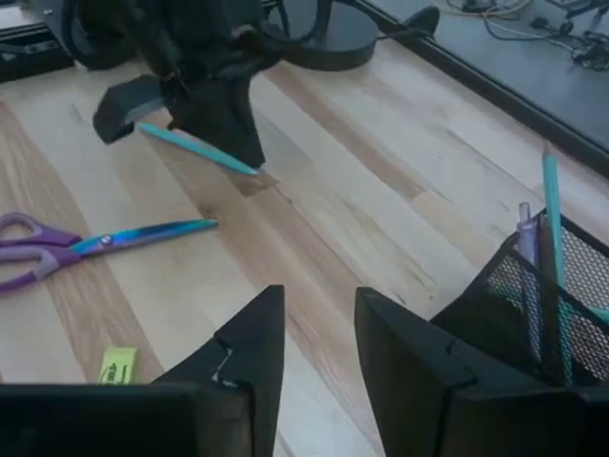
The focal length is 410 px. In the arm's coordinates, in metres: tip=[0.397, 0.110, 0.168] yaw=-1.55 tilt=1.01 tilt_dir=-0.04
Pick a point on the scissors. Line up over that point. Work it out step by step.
Scissors: pixel (53, 246)
Spot straight below the gripper: (272, 440)
Error right in the picture ≈ -0.174 m
Error up in the picture ≈ 0.133 m
Picture right, in the arm's axes = (cos(yaw), sin(yaw)) = (cos(-1.55), sin(-1.55)) = (0.021, -1.000)
Picture up, in the arm's axes = (-sin(yaw), cos(yaw)) = (1.000, 0.021)
Move = error right × picture right + error up × picture up = -0.174 × (0.021, -1.000) + 0.133 × (1.000, 0.021) = (0.129, 0.177) m
Target = tip + move = (0.397, 0.110) + (0.129, 0.177) = (0.526, 0.287) m
Distance to move = √(0.129² + 0.177²) = 0.219 m
Already lined up (within 0.02 m)? 0.219 ≥ 0.02, so no
